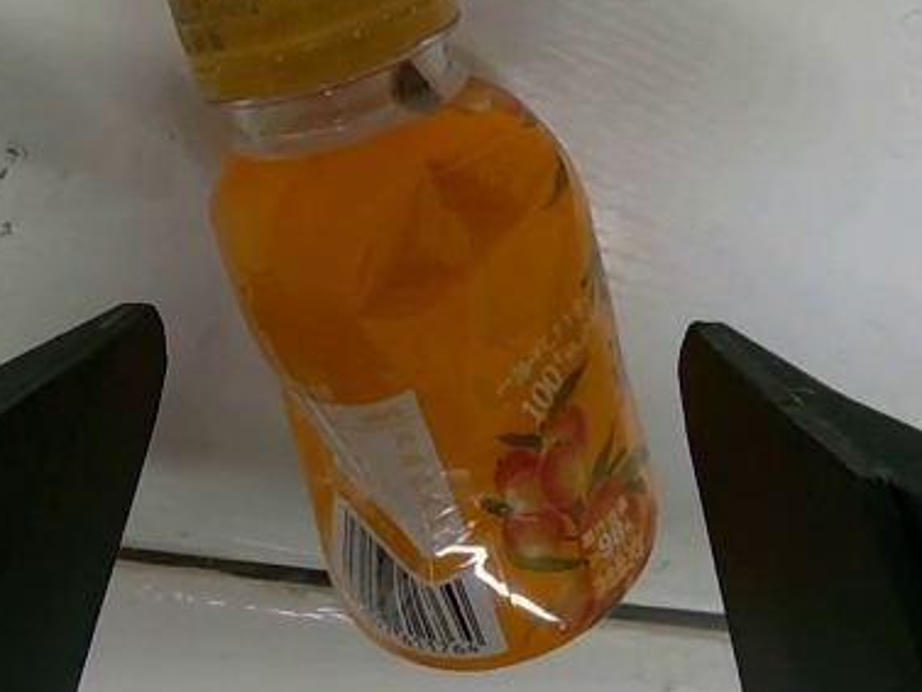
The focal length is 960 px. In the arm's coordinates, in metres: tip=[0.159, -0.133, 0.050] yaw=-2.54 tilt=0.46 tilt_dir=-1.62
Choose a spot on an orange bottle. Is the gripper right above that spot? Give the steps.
Orange bottle: pixel (407, 341)
Spot straight below the gripper: (415, 333)
Offset right in the image ≈ -0.005 m
Offset up in the image ≈ 0.009 m
Image right, in the arm's axes = (cos(yaw), sin(yaw)) = (cos(-2.54), sin(-2.54)) = (-0.824, -0.566)
Image up, in the arm's axes = (-sin(yaw), cos(yaw)) = (0.566, -0.824)
Move = offset right * image right + offset up * image up = -0.005 * (-0.824, -0.566) + 0.009 * (0.566, -0.824) = (0.009, -0.005) m
Goal = tip + move = (0.159, -0.133) + (0.009, -0.005) = (0.168, -0.138) m
Length of the move = sqrt(0.009^2 + (-0.005)^2) = 0.010 m
Lined up (within 0.02 m)? 0.010 < 0.02, so yes
